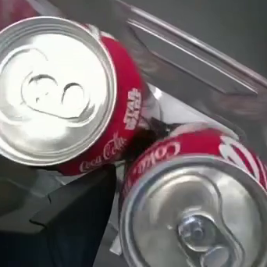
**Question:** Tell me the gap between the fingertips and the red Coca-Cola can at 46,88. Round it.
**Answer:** Approximately 0.07 metres.

